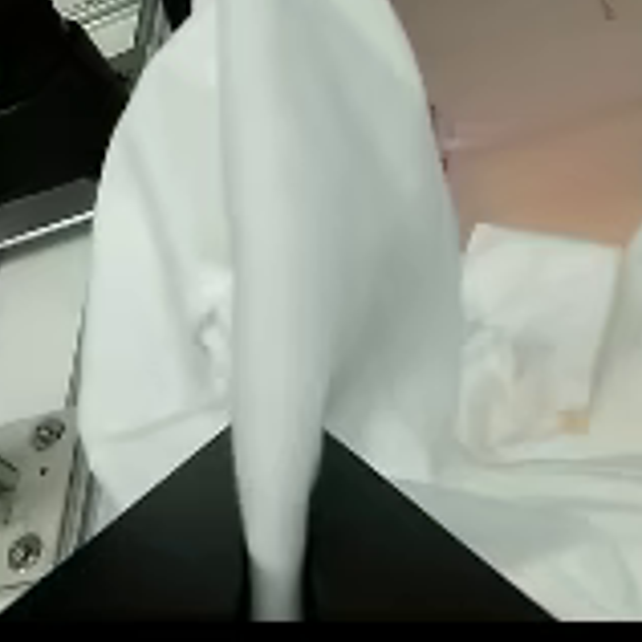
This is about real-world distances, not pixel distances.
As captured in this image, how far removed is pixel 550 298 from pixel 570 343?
32mm

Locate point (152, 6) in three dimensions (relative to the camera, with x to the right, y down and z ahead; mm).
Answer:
(-154, -288, 847)

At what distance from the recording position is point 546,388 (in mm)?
490

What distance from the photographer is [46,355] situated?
24.26 inches

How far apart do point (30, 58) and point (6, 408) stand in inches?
9.45

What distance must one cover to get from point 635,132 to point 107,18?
52.5 centimetres

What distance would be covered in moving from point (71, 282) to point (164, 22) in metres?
0.297

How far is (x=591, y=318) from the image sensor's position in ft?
1.689

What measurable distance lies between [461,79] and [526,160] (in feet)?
0.298

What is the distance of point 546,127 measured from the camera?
604 mm

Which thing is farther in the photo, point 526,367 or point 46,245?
point 46,245

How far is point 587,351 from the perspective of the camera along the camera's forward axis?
50.4 centimetres

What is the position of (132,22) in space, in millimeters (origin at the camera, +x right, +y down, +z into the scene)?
(-175, -276, 856)

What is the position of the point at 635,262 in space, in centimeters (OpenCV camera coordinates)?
(17.1, -3.2, 52.0)

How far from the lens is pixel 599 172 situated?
22.53 inches

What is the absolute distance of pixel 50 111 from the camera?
66.4cm

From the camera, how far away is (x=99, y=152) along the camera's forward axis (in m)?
0.701

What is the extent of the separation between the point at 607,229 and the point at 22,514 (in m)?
0.376

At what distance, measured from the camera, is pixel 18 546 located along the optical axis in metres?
0.518
